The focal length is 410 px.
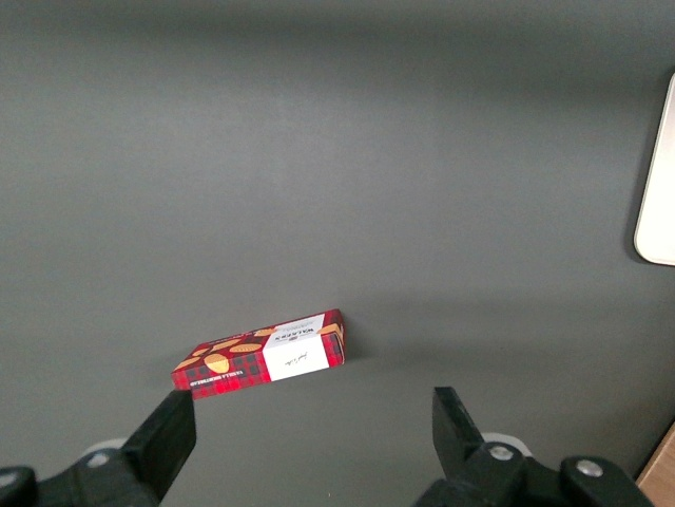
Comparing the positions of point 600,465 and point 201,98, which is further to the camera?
point 201,98

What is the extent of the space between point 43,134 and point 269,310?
1.226ft

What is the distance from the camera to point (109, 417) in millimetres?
595

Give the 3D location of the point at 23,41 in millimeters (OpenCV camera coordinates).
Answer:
(-397, -272, 513)

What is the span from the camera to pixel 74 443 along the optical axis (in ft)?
2.04

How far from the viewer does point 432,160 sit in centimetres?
52.5

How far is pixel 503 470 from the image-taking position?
0.297 feet

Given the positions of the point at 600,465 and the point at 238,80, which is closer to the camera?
the point at 600,465

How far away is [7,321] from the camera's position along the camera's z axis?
1.847ft

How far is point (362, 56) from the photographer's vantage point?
507 millimetres

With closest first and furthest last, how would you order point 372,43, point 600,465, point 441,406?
point 600,465 → point 441,406 → point 372,43

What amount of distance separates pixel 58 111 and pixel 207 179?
21.0 cm

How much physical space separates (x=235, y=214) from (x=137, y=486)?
1.569 ft

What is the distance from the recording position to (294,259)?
1.810 feet

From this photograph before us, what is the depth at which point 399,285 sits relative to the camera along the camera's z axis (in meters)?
0.55

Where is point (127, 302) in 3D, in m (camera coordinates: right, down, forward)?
(-0.296, 0.060, 0.564)

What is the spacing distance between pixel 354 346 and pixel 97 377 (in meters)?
0.37

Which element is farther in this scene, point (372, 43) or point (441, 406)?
point (372, 43)

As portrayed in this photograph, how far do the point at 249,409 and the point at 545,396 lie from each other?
0.42 metres

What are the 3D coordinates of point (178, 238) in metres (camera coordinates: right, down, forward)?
(-0.217, -0.028, 0.549)

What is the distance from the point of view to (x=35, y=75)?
1.706 feet

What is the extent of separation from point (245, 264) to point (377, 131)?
24.6 centimetres

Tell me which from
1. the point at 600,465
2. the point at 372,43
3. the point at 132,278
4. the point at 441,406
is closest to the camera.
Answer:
the point at 600,465
